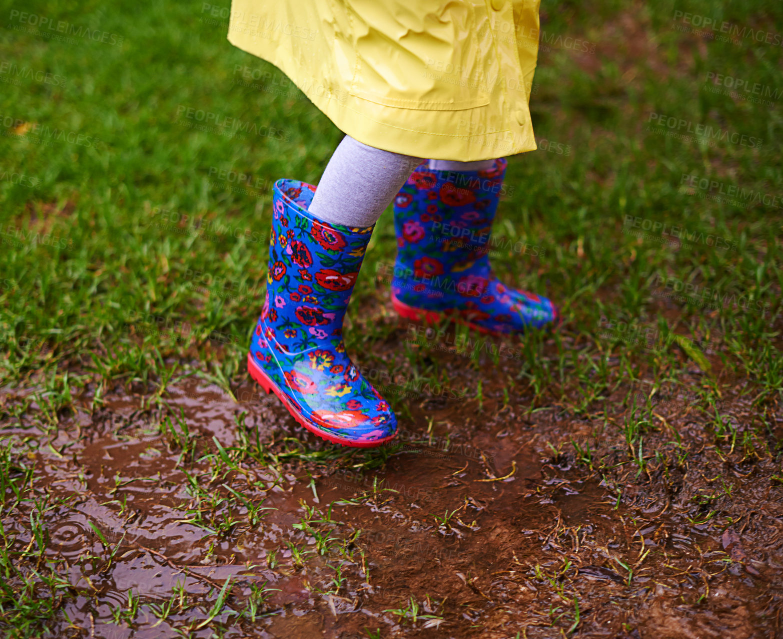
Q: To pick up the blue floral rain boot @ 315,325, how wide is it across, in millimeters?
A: 78
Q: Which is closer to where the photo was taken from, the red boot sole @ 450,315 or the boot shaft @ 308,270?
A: boot shaft
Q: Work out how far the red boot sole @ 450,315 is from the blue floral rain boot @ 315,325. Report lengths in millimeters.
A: 207
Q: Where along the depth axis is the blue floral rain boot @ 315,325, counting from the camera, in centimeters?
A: 81.6
